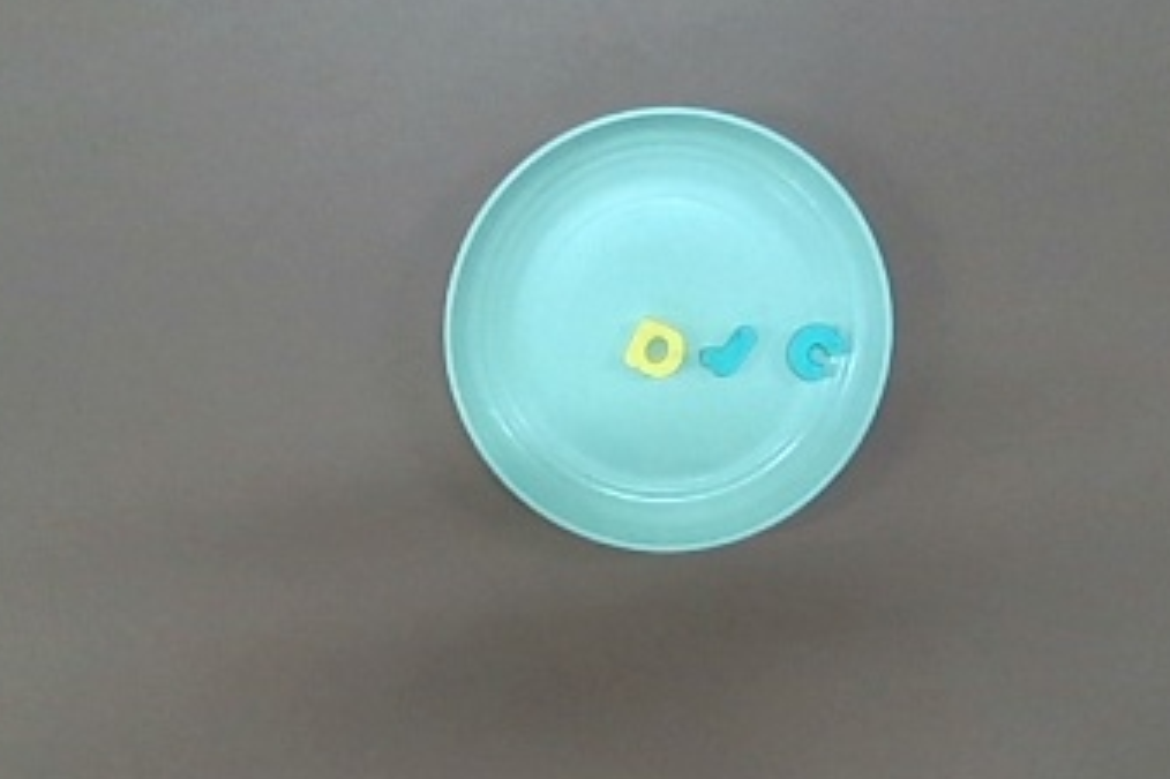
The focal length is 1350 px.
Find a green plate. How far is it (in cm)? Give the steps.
Position in the image: (662, 212)
Opposite edges: (444, 330), (894, 330)
Span in pixels = 894 - 444 = 450 px
Physical span ≈ 19.8 cm
Depth = focal length * physical span / span in pixels = 1350 * 19.8 / 450 = 59.4 cm
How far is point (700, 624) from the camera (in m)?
0.645
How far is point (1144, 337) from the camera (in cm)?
61.3
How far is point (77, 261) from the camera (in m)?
0.612
